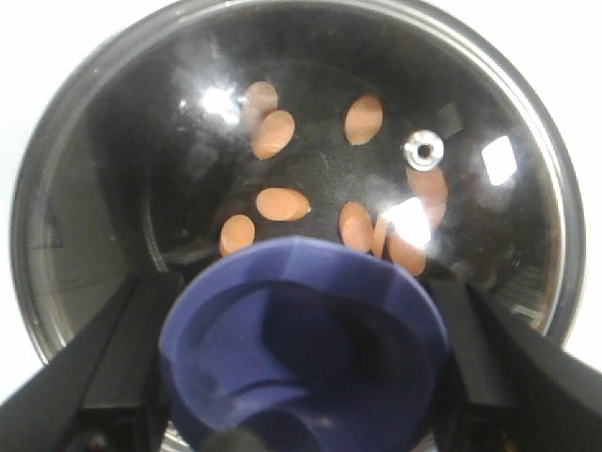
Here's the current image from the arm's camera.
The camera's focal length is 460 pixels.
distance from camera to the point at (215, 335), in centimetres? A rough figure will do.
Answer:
about 9 cm
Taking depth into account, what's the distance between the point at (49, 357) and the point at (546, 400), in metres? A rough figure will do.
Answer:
about 0.14 m
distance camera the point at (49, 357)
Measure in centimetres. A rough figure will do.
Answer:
about 15 cm
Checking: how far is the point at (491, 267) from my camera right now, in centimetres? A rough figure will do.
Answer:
about 19 cm
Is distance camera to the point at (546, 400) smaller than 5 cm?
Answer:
no
